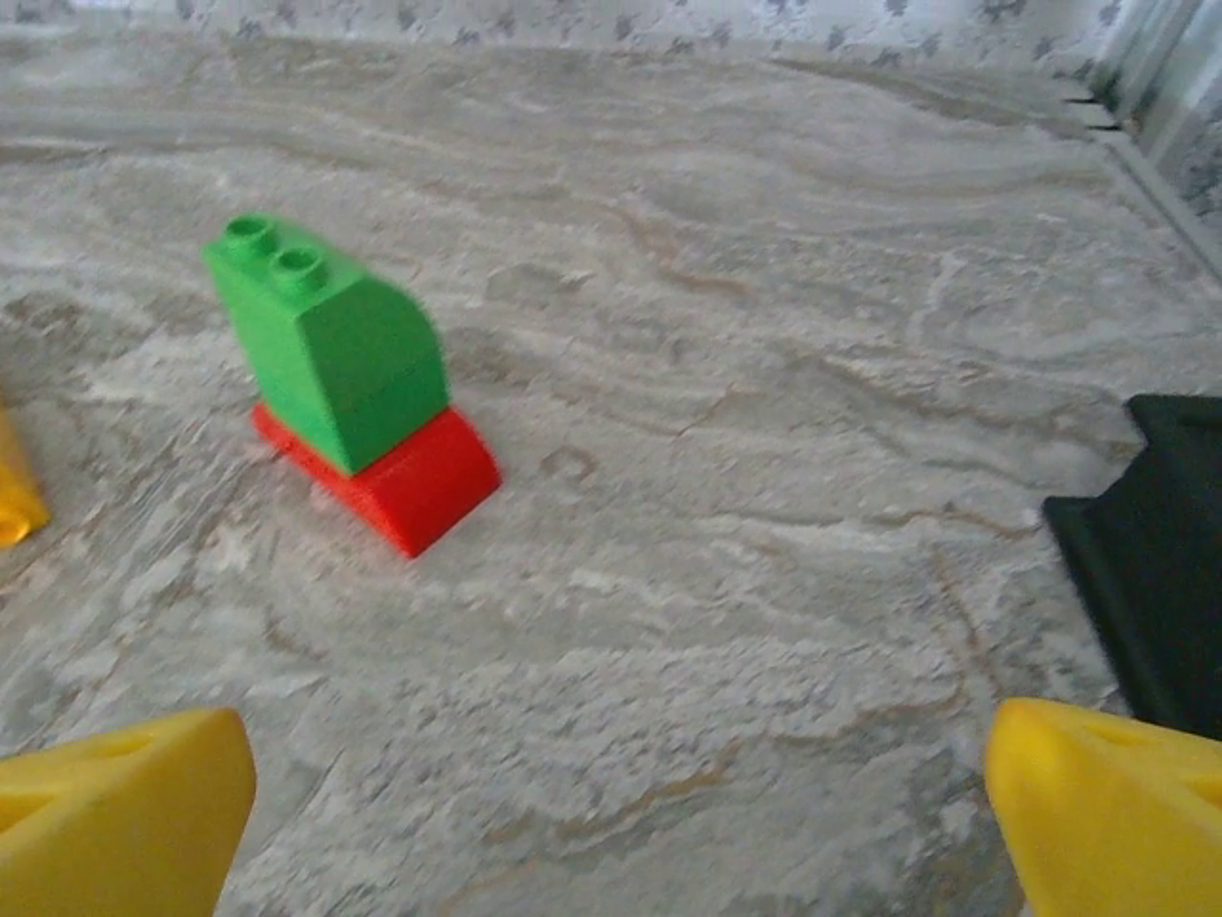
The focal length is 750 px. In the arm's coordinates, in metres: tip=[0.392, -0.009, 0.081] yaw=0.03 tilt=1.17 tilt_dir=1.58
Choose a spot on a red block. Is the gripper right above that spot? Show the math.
Red block: at (432, 486)
Where the gripper would land: (607, 870)
Offset right in the picture ≈ -0.043 m
Offset up in the picture ≈ 0.080 m
Picture right, in the arm's axes = (cos(yaw), sin(yaw)) = (cos(0.03), sin(0.03)) = (1.000, 0.030)
Picture up, in the arm's axes = (-sin(yaw), cos(yaw)) = (-0.030, 1.000)
Move = offset right × picture right + offset up × picture up = -0.043 × (1.000, 0.030) + 0.080 × (-0.030, 1.000) = (-0.045, 0.079) m
Target = tip + move = (0.392, -0.009) + (-0.045, 0.079) = (0.347, 0.070) m
Length of the move = √((-0.045)² + 0.079²) = 0.091 m
Lined up (within 0.02 m)? 0.091 ≥ 0.02, so no
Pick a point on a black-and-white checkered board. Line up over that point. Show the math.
Black-and-white checkered board: at (1156, 554)
Where the gripper would land: (607, 870)
Offset right in the picture ≈ 0.121 m
Offset up in the picture ≈ 0.056 m
Picture right, in the arm's axes = (cos(yaw), sin(yaw)) = (cos(0.03), sin(0.03)) = (1.000, 0.030)
Picture up, in the arm's axes = (-sin(yaw), cos(yaw)) = (-0.030, 1.000)
Move = offset right × picture right + offset up × picture up = 0.121 × (1.000, 0.030) + 0.056 × (-0.030, 1.000) = (0.119, 0.060) m
Target = tip + move = (0.392, -0.009) + (0.119, 0.060) = (0.511, 0.051) m
Length of the move = √(0.119² + 0.060²) = 0.133 m
Lined up before moving (within 0.02 m)? 0.133 ≥ 0.02, so no
